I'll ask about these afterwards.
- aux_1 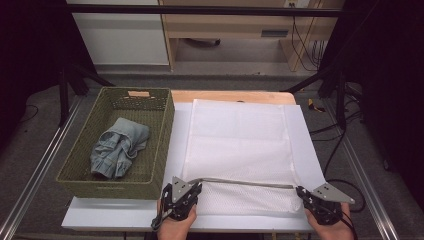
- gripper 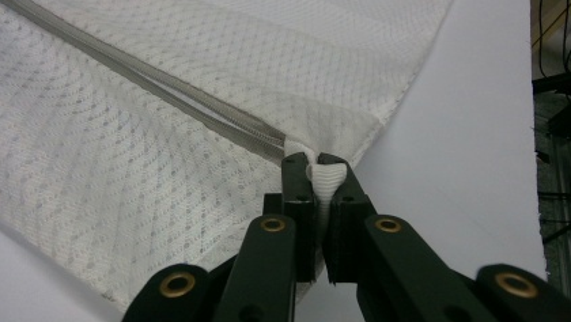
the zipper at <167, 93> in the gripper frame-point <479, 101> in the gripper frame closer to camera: zipper at <167, 93> in the gripper frame
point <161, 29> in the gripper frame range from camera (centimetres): 22
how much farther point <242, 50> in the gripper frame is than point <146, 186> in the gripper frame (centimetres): 8
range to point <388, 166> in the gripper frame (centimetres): 17
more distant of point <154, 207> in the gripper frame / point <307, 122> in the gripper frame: point <307, 122> in the gripper frame
